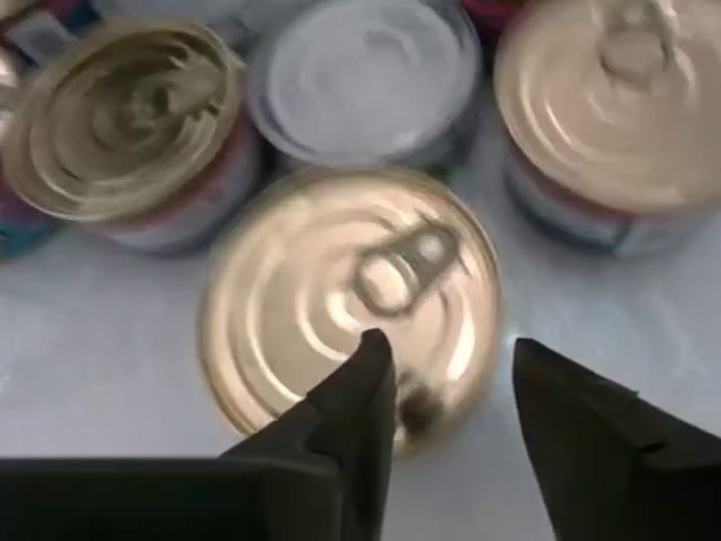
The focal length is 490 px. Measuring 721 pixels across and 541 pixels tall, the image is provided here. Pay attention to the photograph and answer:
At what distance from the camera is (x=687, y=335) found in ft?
0.48

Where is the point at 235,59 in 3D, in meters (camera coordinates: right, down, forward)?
(-0.046, -0.078, 0.185)

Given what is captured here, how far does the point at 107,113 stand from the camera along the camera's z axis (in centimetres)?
18.9

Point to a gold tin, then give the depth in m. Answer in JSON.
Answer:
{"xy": [353, 307], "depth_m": 0.135}

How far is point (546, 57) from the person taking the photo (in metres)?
0.15

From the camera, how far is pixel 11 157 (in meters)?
0.19

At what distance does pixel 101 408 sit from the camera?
19.4cm

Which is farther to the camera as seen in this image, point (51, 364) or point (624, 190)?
point (51, 364)

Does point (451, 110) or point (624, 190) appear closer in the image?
point (624, 190)

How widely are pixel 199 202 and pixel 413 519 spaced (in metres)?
0.13

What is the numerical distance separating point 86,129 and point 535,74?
6.33 inches

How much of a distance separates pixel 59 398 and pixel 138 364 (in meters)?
0.03

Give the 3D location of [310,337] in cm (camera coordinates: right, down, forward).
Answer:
(-1.3, 1.8, 13.5)

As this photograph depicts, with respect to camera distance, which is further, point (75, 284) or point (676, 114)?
point (75, 284)

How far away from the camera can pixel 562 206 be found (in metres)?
0.14

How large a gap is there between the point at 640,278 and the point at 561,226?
1.36 inches

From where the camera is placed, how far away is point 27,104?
201mm

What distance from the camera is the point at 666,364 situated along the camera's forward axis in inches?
5.77
